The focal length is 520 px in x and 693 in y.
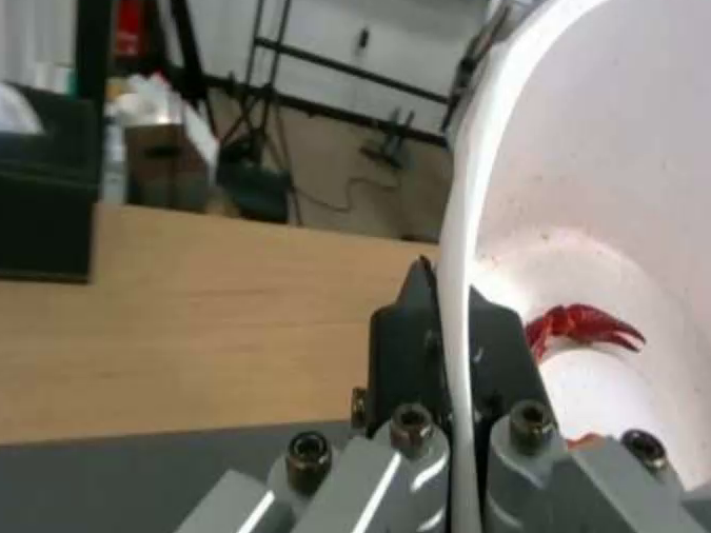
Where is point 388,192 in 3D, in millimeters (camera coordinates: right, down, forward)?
(198, -327, 3036)

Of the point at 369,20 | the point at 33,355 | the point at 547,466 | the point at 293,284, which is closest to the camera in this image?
the point at 547,466

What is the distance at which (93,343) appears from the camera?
19.80 inches

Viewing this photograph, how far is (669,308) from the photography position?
8.73 inches

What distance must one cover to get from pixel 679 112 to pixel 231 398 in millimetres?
433

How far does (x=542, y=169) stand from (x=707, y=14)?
0.222 feet

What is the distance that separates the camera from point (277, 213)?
87.53 inches

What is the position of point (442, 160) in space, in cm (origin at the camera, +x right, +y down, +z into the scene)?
(62.8, -56.4, 365.0)

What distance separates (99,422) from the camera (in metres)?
0.451

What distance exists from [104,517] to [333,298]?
0.347 meters

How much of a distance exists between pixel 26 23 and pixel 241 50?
2.409m

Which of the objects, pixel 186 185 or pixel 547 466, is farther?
pixel 186 185

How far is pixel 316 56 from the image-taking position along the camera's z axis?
302.4cm

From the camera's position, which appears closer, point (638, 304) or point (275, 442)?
point (638, 304)

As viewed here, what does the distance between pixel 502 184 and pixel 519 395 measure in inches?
4.03

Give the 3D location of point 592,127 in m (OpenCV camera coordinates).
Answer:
(0.093, -0.041, 0.196)

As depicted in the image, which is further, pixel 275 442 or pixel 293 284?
pixel 293 284

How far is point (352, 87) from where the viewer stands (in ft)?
10.728

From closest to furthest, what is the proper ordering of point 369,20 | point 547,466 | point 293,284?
point 547,466, point 293,284, point 369,20

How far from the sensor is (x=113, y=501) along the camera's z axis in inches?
16.14

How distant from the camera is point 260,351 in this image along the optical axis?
57.5 centimetres

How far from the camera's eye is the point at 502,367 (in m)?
0.114

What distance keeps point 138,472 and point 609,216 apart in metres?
0.390
